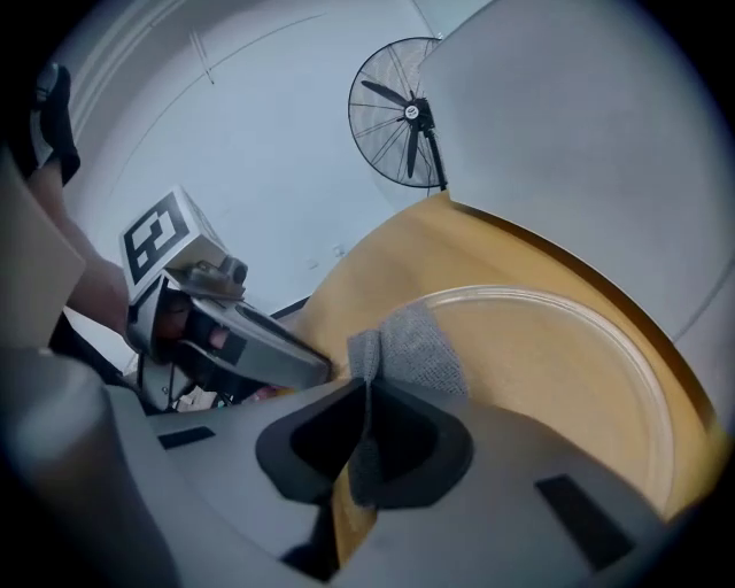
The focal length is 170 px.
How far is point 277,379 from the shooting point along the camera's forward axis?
3.93 inches

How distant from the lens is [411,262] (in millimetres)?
223

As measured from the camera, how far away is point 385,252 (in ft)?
0.886

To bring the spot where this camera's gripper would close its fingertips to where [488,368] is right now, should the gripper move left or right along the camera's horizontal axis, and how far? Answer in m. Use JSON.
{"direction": "right", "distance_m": 0.085}

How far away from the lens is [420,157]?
75.9cm

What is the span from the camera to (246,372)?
0.091 metres

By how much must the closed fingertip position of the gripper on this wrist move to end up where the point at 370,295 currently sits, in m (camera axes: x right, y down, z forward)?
(0.009, -0.051, 0.099)

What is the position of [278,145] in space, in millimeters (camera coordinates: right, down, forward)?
(-571, -940, 821)

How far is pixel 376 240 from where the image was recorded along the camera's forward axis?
315mm

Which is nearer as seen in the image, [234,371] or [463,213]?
[234,371]

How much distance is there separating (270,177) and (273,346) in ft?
4.266

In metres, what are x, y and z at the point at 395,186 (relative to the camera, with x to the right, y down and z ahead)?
(0.187, -0.757, 1.102)

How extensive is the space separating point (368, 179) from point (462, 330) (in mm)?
1251

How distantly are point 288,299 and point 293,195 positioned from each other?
2.911ft

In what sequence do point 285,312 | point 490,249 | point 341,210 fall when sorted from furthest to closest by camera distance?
point 285,312, point 341,210, point 490,249

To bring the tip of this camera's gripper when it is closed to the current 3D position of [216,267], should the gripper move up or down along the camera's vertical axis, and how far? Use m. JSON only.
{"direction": "up", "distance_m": 0.076}

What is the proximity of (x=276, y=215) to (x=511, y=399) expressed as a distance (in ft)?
4.593

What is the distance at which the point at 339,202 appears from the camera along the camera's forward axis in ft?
3.717

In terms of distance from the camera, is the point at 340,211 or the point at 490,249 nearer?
the point at 490,249

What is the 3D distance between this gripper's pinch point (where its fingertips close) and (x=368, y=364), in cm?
1.0

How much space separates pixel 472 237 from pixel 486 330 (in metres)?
0.155

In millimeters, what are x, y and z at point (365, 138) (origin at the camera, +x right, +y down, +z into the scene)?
(-18, -855, 765)

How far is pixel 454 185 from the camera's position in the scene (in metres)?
0.254

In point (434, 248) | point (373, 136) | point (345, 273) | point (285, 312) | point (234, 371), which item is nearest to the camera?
point (234, 371)

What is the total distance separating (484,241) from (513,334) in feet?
0.473

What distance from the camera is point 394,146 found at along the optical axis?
2.448 feet
